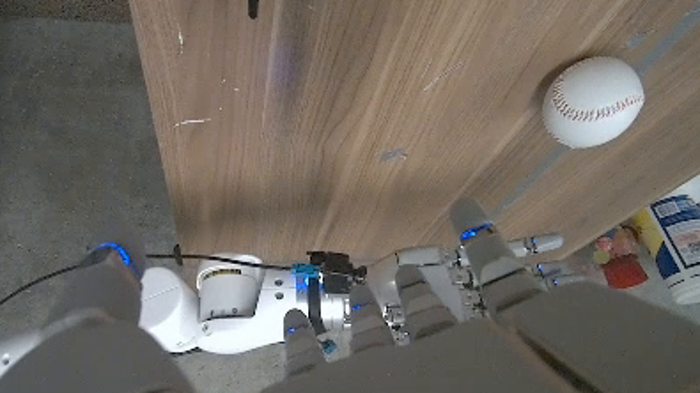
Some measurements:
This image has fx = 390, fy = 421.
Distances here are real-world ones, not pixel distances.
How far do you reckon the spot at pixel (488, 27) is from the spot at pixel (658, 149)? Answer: 34.8 centimeters
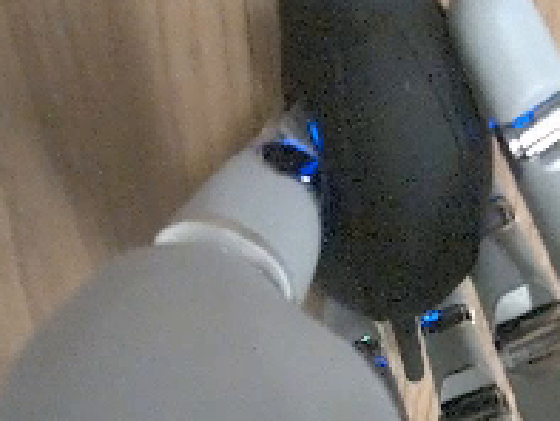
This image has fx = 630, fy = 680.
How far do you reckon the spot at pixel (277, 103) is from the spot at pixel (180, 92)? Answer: 2.3 centimeters
